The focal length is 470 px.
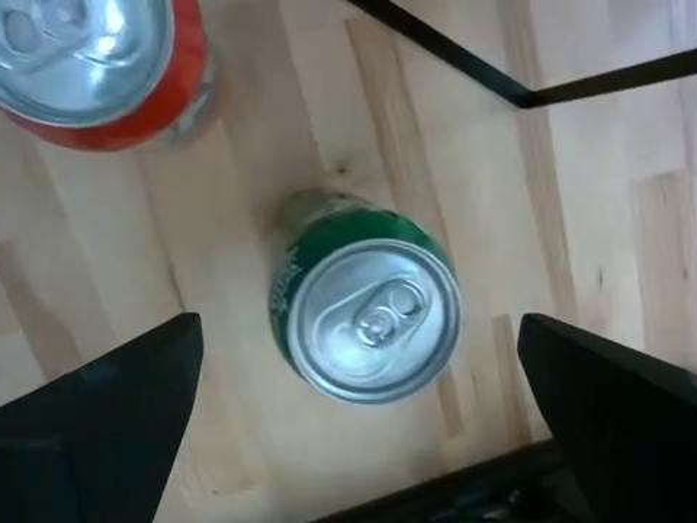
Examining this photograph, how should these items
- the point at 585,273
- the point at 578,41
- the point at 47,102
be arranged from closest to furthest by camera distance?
the point at 47,102 → the point at 578,41 → the point at 585,273

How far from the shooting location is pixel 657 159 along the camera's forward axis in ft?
0.933

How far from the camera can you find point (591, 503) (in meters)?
0.087

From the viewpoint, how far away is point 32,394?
0.066 metres

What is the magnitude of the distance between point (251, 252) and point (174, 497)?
0.515ft

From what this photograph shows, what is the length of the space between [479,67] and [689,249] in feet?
0.584

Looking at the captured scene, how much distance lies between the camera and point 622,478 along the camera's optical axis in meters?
0.079

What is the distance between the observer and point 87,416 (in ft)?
0.206

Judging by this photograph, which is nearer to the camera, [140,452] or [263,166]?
[140,452]

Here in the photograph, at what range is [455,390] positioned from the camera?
29.4 centimetres

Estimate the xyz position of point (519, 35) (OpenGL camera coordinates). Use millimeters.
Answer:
(91, 121, -255)

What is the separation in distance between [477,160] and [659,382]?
207 millimetres

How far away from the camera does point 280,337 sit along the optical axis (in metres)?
0.149

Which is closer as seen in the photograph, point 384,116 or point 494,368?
point 384,116

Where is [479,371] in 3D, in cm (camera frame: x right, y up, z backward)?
(8.0, -6.7, -29.4)

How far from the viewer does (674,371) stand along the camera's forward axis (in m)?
0.079

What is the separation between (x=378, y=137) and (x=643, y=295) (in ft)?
0.648

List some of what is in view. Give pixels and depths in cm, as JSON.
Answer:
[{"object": "red can", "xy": [84, 66], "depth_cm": 11.7}, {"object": "upright green can", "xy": [366, 315], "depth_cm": 14.4}]
